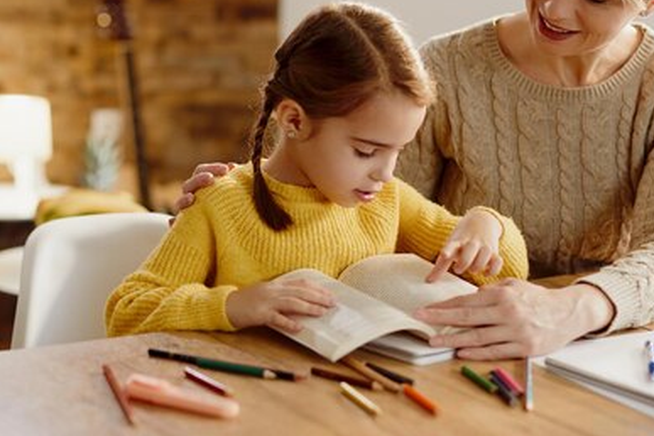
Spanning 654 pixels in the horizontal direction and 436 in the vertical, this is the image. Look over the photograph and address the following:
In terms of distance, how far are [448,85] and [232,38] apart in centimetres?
275

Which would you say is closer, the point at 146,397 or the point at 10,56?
the point at 146,397

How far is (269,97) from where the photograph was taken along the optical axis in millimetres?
1797

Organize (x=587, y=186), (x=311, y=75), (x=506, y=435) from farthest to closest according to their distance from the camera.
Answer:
(x=587, y=186)
(x=311, y=75)
(x=506, y=435)

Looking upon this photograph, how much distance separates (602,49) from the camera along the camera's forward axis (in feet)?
7.16

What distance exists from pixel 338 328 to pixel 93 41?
10.6 feet

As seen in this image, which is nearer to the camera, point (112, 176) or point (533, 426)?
point (533, 426)

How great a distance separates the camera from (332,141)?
1.72 m

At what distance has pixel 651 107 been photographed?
214 centimetres

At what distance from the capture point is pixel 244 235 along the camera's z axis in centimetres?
174

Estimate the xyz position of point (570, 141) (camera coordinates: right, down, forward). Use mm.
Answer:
(363, -115, 2191)

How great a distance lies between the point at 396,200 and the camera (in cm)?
189

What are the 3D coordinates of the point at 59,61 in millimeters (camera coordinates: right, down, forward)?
(-843, -493, 4584)

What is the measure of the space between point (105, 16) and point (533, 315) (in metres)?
3.11

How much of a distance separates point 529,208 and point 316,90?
23.7 inches

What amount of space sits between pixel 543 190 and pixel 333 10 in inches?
23.4

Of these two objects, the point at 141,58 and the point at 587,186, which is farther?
the point at 141,58

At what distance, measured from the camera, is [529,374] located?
1.52m

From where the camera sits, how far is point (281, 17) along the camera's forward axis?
493cm

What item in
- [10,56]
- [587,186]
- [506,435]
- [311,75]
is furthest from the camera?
[10,56]

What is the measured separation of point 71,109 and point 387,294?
3.11 metres

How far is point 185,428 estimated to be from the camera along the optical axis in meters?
1.34

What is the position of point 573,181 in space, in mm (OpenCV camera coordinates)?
(370, -55, 2203)
